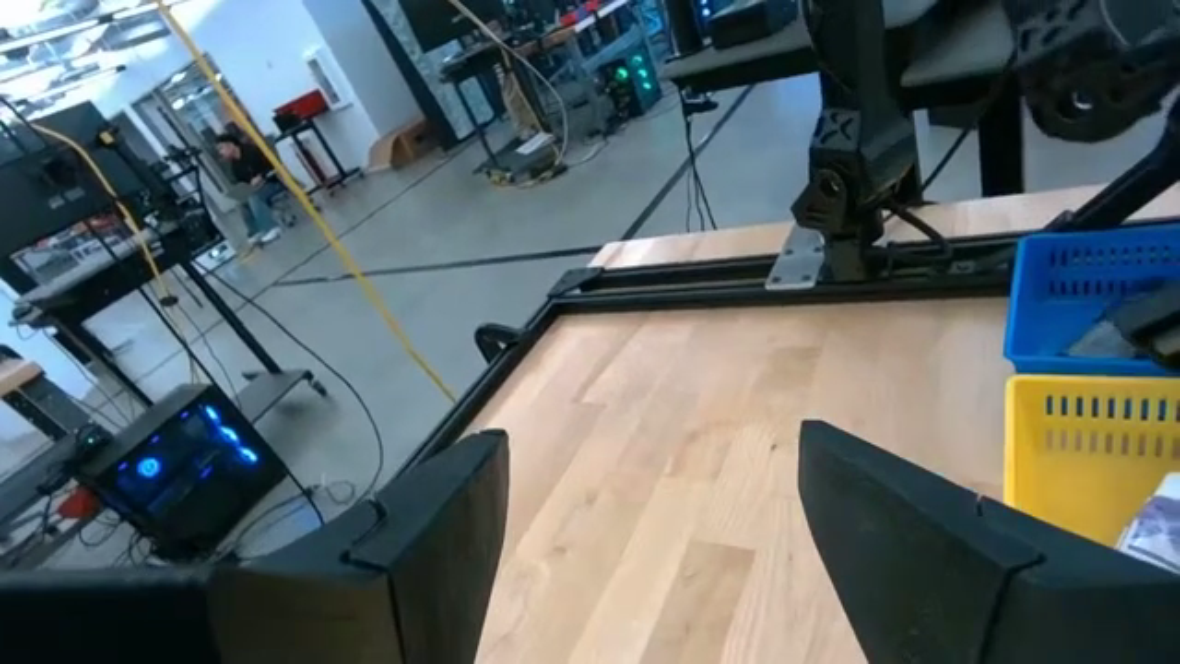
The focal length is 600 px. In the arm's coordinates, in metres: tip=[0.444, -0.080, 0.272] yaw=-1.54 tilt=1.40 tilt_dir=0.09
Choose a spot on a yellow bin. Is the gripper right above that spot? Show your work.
Yellow bin: pixel (1092, 426)
Where the gripper would land: below the picture
Offset right in the picture ≈ 0.221 m
Offset up in the picture ≈ 0.191 m
Picture right, in the arm's axes = (cos(yaw), sin(yaw)) = (cos(-1.54), sin(-1.54)) = (0.031, -1.000)
Picture up, in the arm's axes = (-sin(yaw), cos(yaw)) = (1.000, 0.031)
Move = offset right * picture right + offset up * picture up = 0.221 * (0.031, -1.000) + 0.191 * (1.000, 0.031) = (0.198, -0.215) m
New position = tip + move = (0.444, -0.080) + (0.198, -0.215) = (0.642, -0.295) m
Distance to move = sqrt(0.198^2 + (-0.215)^2) = 0.292 m
Lined up (within 0.02 m)? 0.292 >= 0.02, so no
